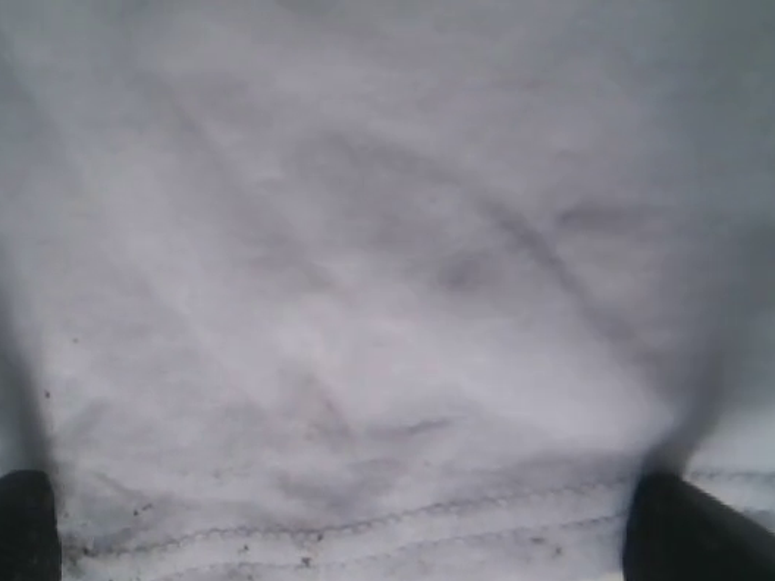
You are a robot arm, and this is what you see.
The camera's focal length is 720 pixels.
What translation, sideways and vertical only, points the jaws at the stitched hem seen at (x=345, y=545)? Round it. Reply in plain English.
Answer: 0 centimeters to the right and 1 centimeter down should do it.
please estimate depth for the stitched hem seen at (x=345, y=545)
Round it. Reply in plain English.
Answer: 13 centimeters from the camera.
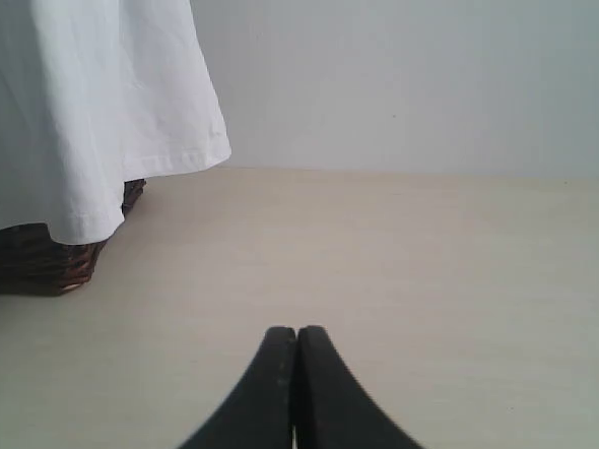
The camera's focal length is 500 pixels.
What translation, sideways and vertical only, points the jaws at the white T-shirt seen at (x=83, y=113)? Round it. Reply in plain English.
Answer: 13 centimeters to the left and 2 centimeters up should do it.
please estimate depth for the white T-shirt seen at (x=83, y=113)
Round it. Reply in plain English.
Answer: 33 centimeters from the camera.
